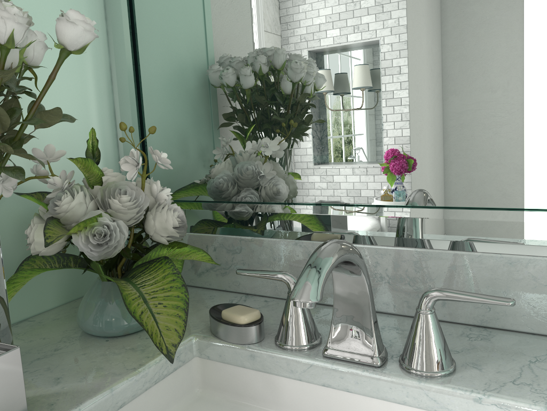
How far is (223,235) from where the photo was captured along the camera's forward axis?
1091mm

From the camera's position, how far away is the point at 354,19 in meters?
0.89

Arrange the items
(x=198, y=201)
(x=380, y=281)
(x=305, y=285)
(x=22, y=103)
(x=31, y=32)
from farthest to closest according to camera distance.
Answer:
1. (x=198, y=201)
2. (x=22, y=103)
3. (x=380, y=281)
4. (x=31, y=32)
5. (x=305, y=285)

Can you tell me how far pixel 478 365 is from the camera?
0.71 meters

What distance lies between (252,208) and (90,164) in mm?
351

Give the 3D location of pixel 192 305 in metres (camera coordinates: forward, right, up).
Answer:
(1.03, -0.18, -0.26)

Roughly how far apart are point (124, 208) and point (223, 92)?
0.36m

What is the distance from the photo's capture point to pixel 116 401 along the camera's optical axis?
2.34 ft

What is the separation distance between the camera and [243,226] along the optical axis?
106 centimetres

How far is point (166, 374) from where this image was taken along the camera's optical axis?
2.65 ft

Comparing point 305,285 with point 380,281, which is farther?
point 380,281

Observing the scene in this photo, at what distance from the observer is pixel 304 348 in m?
0.79

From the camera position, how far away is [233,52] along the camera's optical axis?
1.03 metres

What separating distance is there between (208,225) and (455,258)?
0.55 m

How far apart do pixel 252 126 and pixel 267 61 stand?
0.46 feet

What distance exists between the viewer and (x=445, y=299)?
0.68 meters

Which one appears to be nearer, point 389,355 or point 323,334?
point 389,355

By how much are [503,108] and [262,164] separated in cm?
48

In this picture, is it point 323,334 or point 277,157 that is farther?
point 277,157

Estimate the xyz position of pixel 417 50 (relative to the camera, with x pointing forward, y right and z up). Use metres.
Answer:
(0.84, 0.26, 0.24)

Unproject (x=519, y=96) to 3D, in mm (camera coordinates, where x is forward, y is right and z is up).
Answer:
(771, 401, 146)

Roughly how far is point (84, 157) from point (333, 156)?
60cm

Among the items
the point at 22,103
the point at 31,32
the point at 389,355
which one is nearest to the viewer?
the point at 389,355
